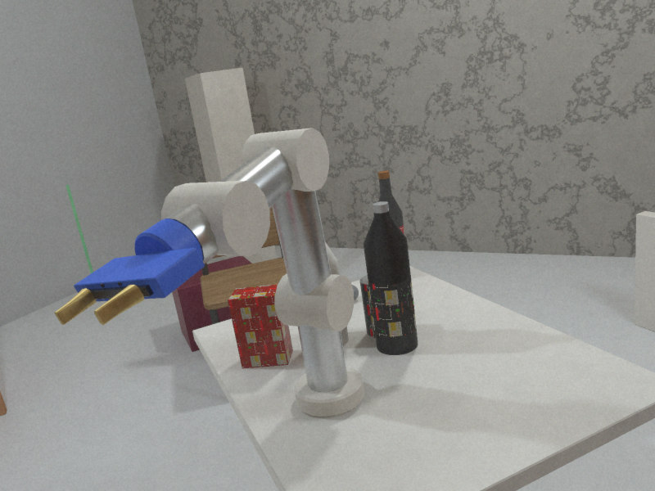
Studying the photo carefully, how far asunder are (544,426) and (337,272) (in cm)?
50.1

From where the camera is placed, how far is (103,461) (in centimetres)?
207.3

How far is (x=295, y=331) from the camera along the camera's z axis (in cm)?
130.9

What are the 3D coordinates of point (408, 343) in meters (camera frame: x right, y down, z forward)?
(0.165, 0.200, 1.129)

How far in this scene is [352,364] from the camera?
44.17 inches

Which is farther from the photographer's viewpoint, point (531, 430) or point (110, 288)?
point (531, 430)

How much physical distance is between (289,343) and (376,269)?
263 millimetres

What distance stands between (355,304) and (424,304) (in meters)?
0.176

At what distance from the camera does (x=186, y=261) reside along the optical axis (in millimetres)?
583

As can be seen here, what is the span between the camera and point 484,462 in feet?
2.613

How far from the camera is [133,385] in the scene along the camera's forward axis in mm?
2617

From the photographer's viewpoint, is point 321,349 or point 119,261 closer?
point 119,261

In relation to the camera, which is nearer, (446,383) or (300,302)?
(300,302)

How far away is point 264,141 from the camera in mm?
847

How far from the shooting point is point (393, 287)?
1089 mm

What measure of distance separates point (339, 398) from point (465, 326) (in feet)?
1.284

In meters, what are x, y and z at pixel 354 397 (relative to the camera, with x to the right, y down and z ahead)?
(0.047, 0.266, 0.965)
